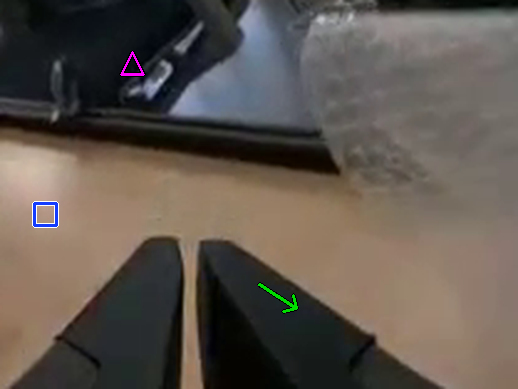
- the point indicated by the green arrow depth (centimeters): 8.4
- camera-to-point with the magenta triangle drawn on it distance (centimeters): 121.0
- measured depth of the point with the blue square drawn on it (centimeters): 55.1
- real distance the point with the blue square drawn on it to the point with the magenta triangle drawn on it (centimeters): 69.4
